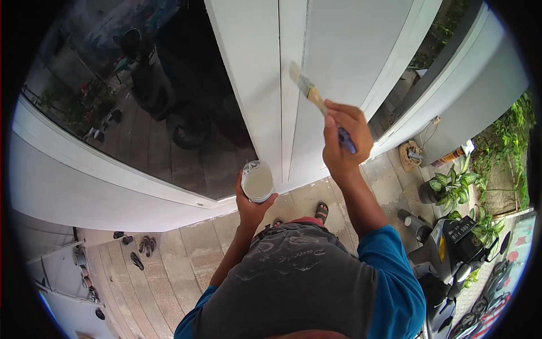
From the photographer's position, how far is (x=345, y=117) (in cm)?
21.1

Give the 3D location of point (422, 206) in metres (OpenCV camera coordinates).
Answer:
(1.718, 0.454, 1.449)

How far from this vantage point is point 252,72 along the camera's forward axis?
243mm

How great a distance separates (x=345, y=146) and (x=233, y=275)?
29.1 centimetres

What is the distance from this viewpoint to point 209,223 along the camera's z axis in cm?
154.0

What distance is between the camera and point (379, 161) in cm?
166.8

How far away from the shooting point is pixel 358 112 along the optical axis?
214 mm

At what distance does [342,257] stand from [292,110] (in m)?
0.352

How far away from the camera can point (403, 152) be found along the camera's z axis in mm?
1558

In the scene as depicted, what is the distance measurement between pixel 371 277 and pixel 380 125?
1.981 meters

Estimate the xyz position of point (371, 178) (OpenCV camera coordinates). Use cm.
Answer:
(99.0, 11.0, 160.0)

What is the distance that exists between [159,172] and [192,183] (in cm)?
49.0

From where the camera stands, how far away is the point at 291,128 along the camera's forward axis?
0.517 meters

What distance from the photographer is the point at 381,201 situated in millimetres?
1518

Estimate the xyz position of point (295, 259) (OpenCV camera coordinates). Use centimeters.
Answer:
(3.6, 16.1, 27.5)

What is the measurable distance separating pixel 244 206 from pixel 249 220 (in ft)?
0.134

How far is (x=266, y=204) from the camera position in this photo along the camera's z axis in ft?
1.454
